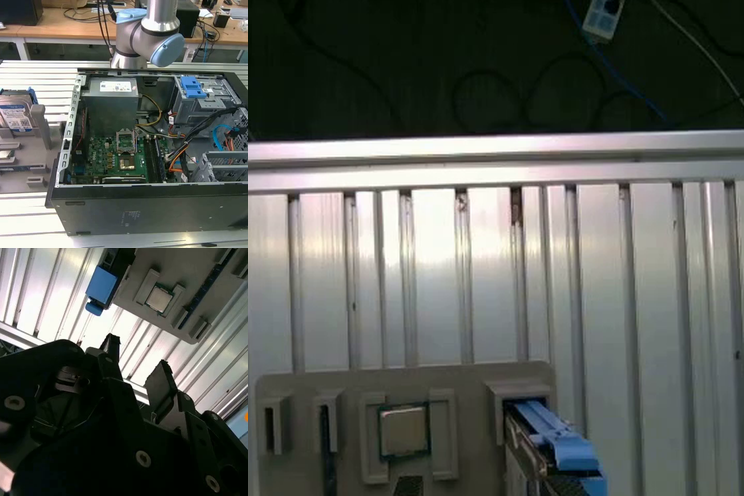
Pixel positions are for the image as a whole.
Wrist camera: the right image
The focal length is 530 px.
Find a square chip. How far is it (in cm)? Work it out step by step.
Location: (404, 431)
Opposite edges: (402, 406), (404, 455)
Span in pixels = √((404 − 402)² + (455 − 406)²) = 49 px
Real span ≈ 3.3 cm
Depth = focal length × real span / span in pixels = 530 × 3.3 / 49 = 35.7 cm
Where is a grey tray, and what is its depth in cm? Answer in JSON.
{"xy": [429, 376], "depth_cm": 36.8}
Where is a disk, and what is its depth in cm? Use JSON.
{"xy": [554, 441], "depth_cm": 22.9}
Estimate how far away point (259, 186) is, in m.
0.38
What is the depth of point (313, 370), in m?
0.37
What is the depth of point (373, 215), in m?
0.38
